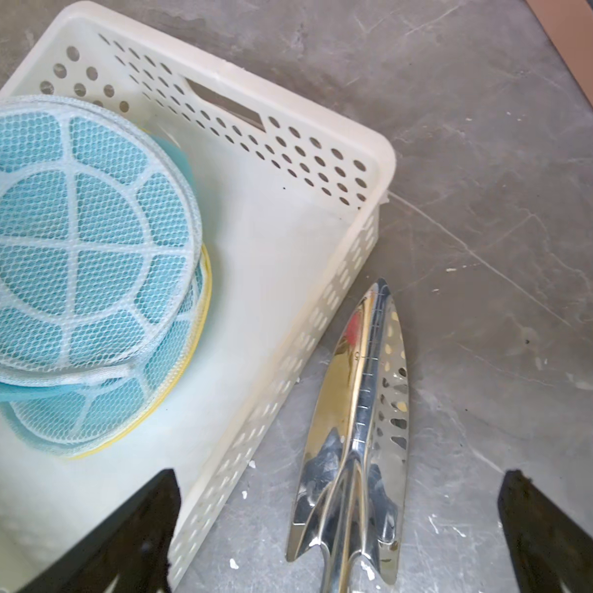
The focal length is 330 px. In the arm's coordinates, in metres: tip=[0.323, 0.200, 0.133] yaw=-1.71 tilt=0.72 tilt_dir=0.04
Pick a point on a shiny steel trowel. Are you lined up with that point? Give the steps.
Shiny steel trowel: pixel (356, 411)
Spot straight below the gripper: (364, 434)
Offset right in the picture ≈ -0.005 m
Offset up in the picture ≈ 0.012 m
Picture right, in the arm's axes = (cos(yaw), sin(yaw)) = (cos(-1.71), sin(-1.71)) = (-0.139, -0.990)
Picture up, in the arm's axes = (-sin(yaw), cos(yaw)) = (0.990, -0.139)
Move = offset right * picture right + offset up * picture up = -0.005 * (-0.139, -0.990) + 0.012 * (0.990, -0.139) = (0.013, 0.003) m
Target = tip + move = (0.323, 0.200) + (0.013, 0.003) = (0.336, 0.203) m
Distance to move = sqrt(0.013^2 + 0.003^2) = 0.013 m
Lined up (within 0.02 m)? 0.013 < 0.02, so yes
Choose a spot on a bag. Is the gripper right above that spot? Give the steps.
Bag: pixel (44, 245)
Spot straight below the gripper: (364, 434)
Offset right in the picture ≈ -0.205 m
Offset up in the picture ≈ 0.109 m
Picture right, in the arm's axes = (cos(yaw), sin(yaw)) = (cos(-1.71), sin(-1.71)) = (-0.139, -0.990)
Picture up, in the arm's axes = (-sin(yaw), cos(yaw)) = (0.990, -0.139)
Move = offset right * picture right + offset up * picture up = -0.205 * (-0.139, -0.990) + 0.109 * (0.990, -0.139) = (0.136, 0.188) m
Target = tip + move = (0.323, 0.200) + (0.136, 0.188) = (0.459, 0.388) m
Distance to move = sqrt(0.136^2 + 0.188^2) = 0.232 m
Lined up (within 0.02 m)? 0.232 >= 0.02, so no
